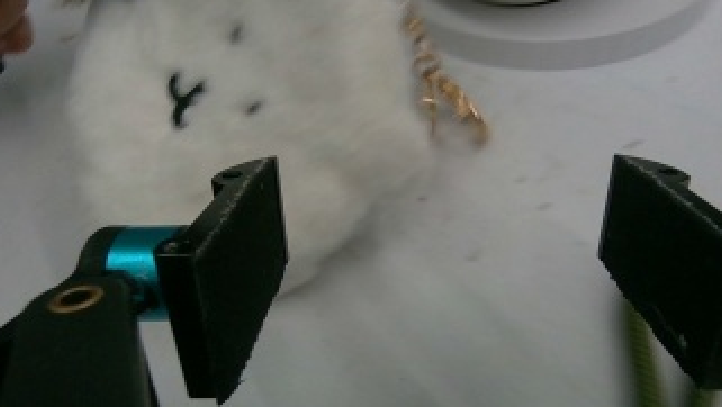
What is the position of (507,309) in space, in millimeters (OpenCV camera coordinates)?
(45, 33, 147)

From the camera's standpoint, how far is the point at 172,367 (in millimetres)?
162

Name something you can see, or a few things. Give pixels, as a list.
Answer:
- gold chain (444, 86)

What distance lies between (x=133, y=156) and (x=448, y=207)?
0.12 m

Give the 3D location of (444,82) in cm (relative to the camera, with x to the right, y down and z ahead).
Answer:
(3.8, -5.5, 21.9)

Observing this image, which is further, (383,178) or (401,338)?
(383,178)

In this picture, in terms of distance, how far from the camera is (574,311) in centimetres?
14.1

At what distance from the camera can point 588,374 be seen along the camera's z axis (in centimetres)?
12.9

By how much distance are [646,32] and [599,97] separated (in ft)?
0.13

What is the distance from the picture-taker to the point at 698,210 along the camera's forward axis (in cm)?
7.5

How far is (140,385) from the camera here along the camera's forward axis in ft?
0.19

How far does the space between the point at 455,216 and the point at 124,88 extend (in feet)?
0.45

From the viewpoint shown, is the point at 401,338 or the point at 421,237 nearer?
the point at 401,338

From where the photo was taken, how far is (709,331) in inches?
2.76

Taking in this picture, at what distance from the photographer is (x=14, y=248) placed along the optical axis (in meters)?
0.21

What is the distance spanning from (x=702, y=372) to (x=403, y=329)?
90mm

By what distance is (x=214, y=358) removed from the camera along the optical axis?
82mm

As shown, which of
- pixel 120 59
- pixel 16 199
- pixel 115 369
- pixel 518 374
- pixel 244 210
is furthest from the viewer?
pixel 16 199
